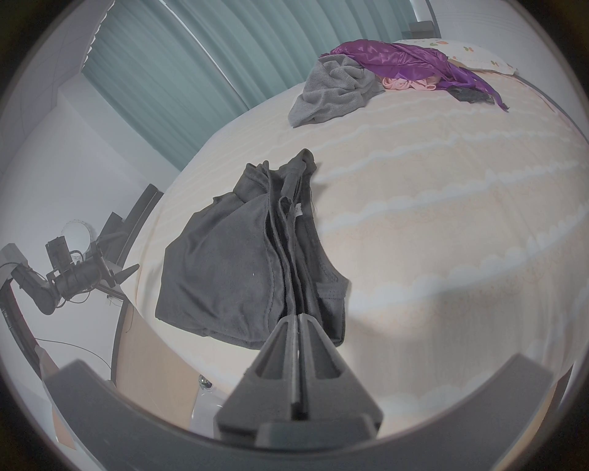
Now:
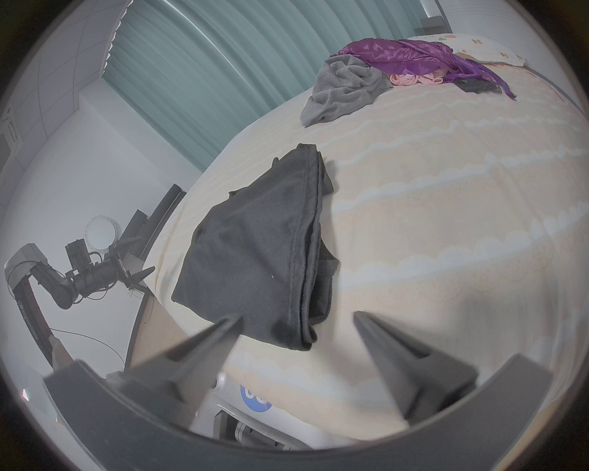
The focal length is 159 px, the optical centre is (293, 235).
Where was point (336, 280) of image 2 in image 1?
[348, 301]
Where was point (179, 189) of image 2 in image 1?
[156, 189]
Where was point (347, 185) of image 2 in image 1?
[349, 196]
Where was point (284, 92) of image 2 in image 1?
[266, 91]
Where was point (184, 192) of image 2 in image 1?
[161, 193]
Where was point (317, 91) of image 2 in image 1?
[309, 90]
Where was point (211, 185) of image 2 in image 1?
[191, 187]
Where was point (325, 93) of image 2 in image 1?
[317, 93]
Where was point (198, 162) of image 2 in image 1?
[178, 162]
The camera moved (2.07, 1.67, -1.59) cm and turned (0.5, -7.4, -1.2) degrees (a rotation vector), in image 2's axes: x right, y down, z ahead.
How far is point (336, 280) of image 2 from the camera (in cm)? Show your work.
In image 1: (348, 301)
Lens distortion: small
With the camera's turn undone = (348, 301) rotated by (-0.5, 7.4, 1.2) degrees = (371, 308)
Disparity in x = 371 − 336 = 35 px
Pixels from centre = 371 − 293 = 78 px
Depth = (focal length × move right − pixels from centre × move ahead) / disparity = (159 × 2.07 − 78 × (-1.59)) / 35 = (329.13 − (-124.02)) / 35 = 453.15 / 35 = 12.9 cm
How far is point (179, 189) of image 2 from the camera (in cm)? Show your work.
In image 1: (156, 189)
Lens distortion: too large to triangulate
Depth by eye ≈ 206.7 cm
